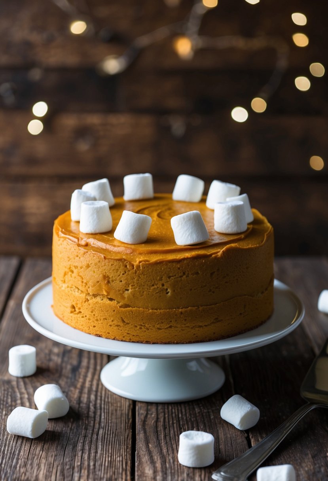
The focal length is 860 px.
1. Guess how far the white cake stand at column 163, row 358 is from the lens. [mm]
Maybe 684 millimeters.
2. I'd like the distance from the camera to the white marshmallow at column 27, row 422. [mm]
Approximately 672 millimeters.
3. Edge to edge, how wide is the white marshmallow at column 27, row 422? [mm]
Best guess: 23 millimeters.
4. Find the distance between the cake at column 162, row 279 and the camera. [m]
I'd say 0.69 meters.
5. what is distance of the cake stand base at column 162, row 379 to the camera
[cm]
75 centimeters or so.
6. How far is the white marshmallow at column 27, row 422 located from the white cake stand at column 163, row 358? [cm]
Approximately 12 centimeters.
